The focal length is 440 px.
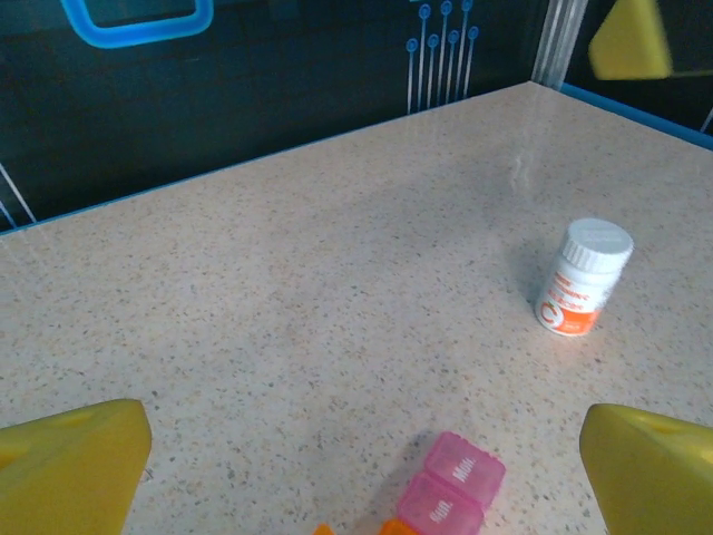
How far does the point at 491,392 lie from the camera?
293mm

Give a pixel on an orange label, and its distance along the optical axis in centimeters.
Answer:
(575, 322), 31.5 centimeters

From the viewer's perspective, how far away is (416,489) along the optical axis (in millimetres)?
226

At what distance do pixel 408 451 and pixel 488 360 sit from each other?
92 mm

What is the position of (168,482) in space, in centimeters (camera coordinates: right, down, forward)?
(-11.1, 12.7, 25.3)

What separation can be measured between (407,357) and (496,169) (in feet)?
0.962

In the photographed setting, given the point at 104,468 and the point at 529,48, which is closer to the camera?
the point at 104,468

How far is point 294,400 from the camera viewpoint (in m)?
0.291

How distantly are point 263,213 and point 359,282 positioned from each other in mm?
144

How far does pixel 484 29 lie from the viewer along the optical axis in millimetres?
639

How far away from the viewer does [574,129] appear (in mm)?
585

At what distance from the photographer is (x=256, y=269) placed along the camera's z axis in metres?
0.389

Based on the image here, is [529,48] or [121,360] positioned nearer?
[121,360]

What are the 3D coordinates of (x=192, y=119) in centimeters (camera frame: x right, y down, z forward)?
(-19.1, -17.1, 50.1)

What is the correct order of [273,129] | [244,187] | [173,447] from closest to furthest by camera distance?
[173,447] < [244,187] < [273,129]

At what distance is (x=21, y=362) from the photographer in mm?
317

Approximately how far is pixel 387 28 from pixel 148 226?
0.389 m

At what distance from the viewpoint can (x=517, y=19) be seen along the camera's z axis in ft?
2.159
